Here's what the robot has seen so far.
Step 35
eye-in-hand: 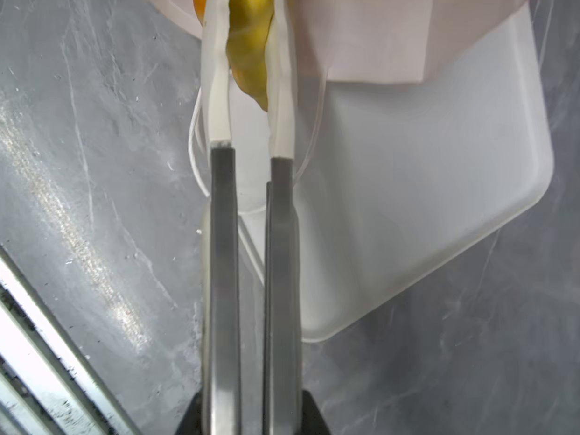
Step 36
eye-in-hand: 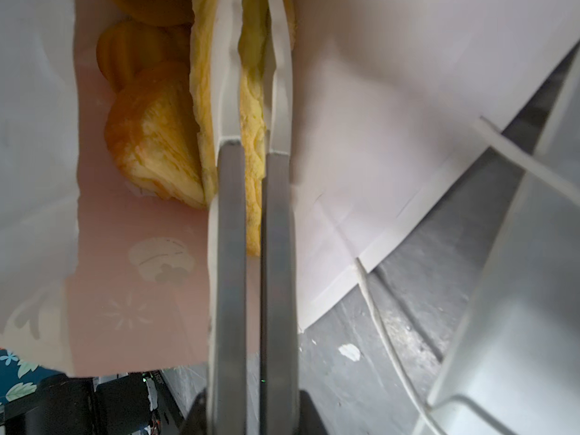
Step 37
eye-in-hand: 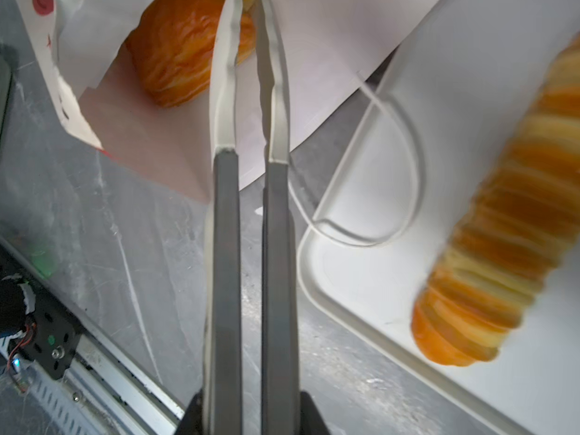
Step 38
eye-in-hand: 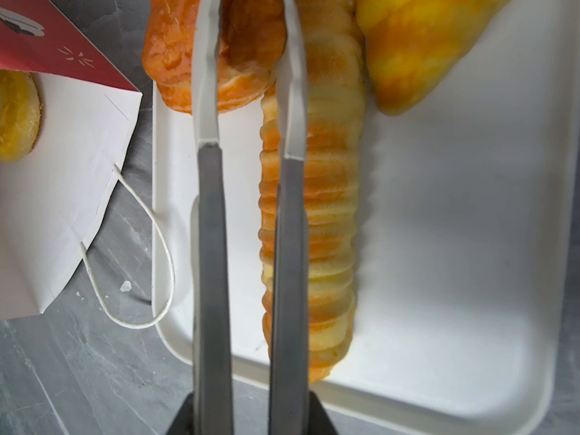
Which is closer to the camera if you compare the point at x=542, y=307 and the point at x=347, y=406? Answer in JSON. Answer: {"answer": "point at x=542, y=307"}
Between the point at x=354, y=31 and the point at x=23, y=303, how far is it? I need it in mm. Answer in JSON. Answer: {"answer_mm": 337}
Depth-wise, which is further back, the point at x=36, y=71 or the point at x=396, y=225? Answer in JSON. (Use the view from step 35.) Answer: {"answer": "point at x=396, y=225"}
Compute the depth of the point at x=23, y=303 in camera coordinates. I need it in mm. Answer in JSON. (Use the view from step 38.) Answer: {"answer_mm": 261}
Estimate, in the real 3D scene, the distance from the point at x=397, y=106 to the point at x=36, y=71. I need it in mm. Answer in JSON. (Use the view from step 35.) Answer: {"answer_mm": 273}
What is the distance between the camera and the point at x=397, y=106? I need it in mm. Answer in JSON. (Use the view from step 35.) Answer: {"answer_mm": 286}
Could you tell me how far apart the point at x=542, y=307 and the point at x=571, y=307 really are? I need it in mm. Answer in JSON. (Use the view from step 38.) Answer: {"answer_mm": 13}
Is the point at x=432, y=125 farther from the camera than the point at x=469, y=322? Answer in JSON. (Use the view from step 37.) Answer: {"answer": true}
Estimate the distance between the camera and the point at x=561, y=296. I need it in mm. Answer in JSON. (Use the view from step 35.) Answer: {"answer_mm": 408}
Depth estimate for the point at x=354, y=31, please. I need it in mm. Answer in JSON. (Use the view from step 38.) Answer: {"answer_mm": 162}
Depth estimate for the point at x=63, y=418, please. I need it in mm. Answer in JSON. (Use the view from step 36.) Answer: {"answer_mm": 286}
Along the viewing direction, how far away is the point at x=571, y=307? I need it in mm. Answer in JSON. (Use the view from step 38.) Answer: {"answer_mm": 153}
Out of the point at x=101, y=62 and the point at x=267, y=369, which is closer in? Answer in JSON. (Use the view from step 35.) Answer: {"answer": "point at x=267, y=369"}
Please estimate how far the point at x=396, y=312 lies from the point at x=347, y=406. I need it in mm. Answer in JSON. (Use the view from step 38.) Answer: {"answer_mm": 56}
